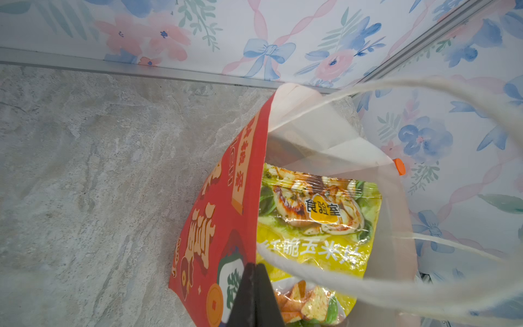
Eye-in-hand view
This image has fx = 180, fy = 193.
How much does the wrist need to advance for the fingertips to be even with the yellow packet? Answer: 51mm from the fingertips.
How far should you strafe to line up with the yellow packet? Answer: Just about 50mm right.
